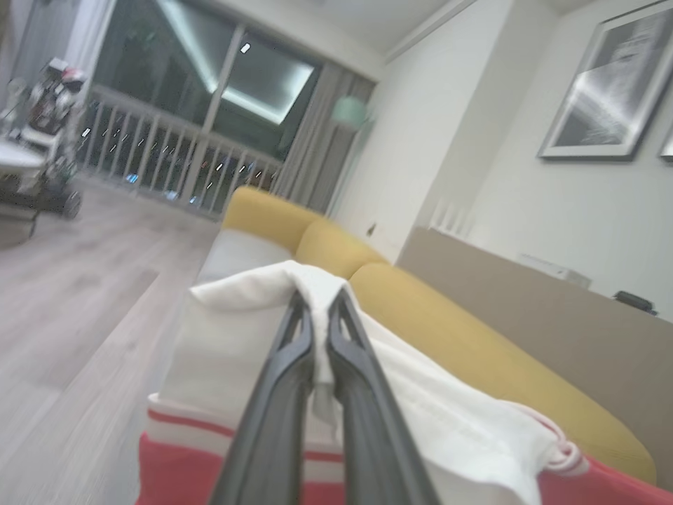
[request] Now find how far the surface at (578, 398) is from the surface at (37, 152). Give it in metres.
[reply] That's roughly 2.9 m.
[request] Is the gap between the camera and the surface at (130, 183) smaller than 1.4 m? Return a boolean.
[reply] False
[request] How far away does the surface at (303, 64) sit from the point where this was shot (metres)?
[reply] The camera is 3.6 m from the surface at (303, 64).
